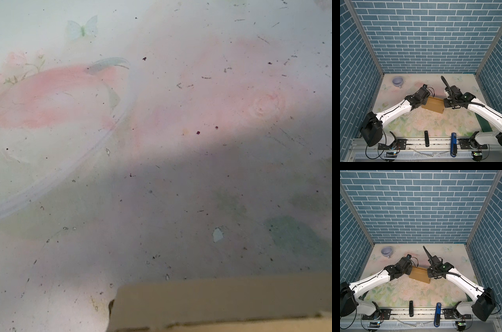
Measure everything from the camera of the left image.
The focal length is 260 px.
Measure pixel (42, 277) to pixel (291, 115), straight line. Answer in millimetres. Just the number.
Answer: 299
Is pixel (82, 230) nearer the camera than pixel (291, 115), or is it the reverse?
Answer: pixel (82, 230)
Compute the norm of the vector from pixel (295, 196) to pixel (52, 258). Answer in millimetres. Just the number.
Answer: 243
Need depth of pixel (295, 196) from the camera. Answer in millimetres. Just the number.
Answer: 279
